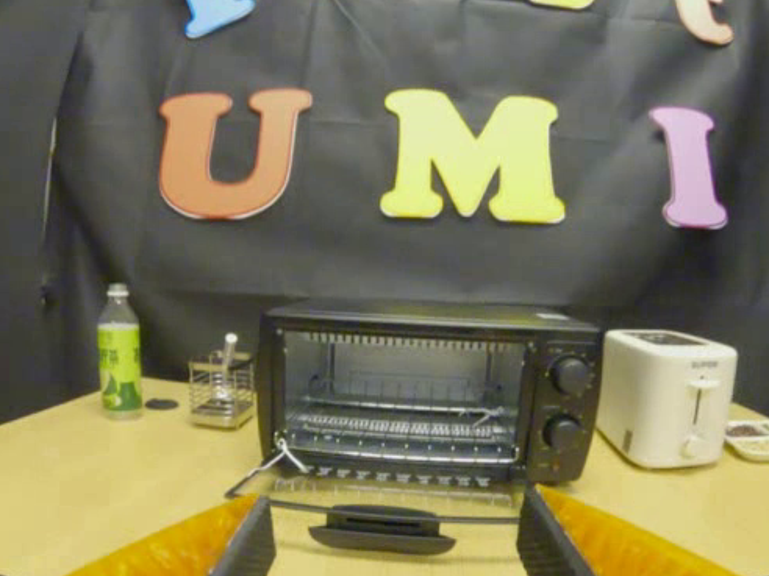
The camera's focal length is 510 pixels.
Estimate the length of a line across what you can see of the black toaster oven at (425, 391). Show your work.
Physical span ≈ 32.8 cm
Edge pixels: (255, 384), (597, 400)
Apparent span = √((597 - 255)² + (400 - 384)²) = 342 px
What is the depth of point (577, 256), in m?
0.888
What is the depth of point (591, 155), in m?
0.907
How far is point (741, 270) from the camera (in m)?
0.902
